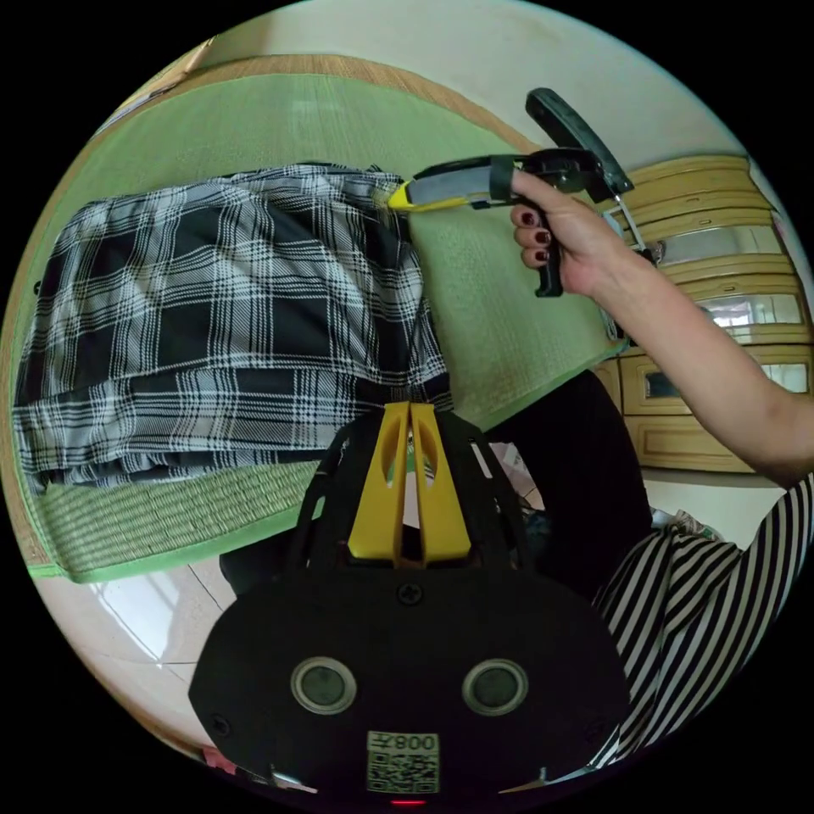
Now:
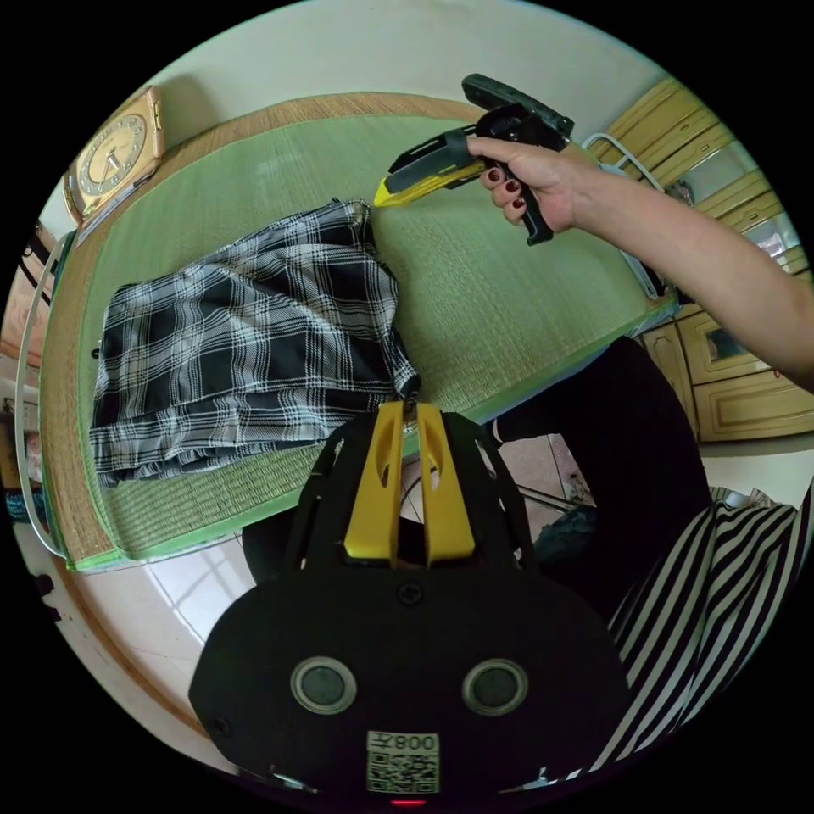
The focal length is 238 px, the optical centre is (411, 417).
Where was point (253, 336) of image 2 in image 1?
[248, 289]
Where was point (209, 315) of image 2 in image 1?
[189, 253]
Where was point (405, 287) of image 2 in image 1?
[427, 275]
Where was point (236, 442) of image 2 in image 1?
[214, 443]
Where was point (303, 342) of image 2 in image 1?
[323, 310]
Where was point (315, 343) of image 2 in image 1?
[340, 315]
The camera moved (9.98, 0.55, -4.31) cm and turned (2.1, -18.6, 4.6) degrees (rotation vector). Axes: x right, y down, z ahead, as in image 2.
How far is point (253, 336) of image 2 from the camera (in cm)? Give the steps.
Same point in image 1: (248, 289)
Lens distortion: too large to triangulate
Depth ≈ 23.3 cm
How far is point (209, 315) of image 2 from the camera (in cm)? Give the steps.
Same point in image 1: (189, 253)
Lens distortion: too large to triangulate
Depth ≈ 22.3 cm
